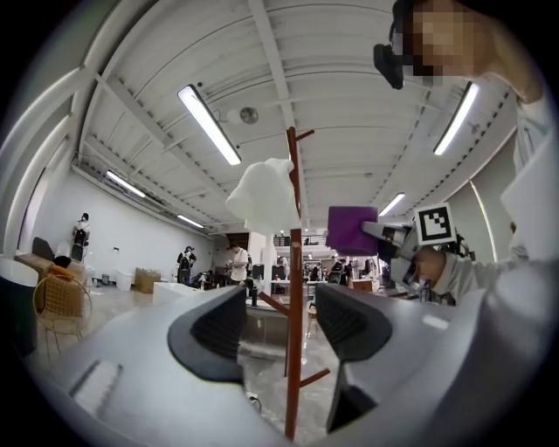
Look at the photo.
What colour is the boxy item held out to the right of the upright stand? It is purple.
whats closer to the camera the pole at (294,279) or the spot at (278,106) the pole at (294,279)
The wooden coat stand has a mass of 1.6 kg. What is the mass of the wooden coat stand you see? 1.6 kg
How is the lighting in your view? The room is brightly lit, with long strip lights on the ceiling.
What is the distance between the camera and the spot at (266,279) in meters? around 4.17 m
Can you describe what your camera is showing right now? A wide fisheye view past gripper jaws shows a wooden coat stand with a white cloth hanging on it, a purple item held near a black-and-white square marker, a person at the right whose face is pixelated, and a large bright room behind.
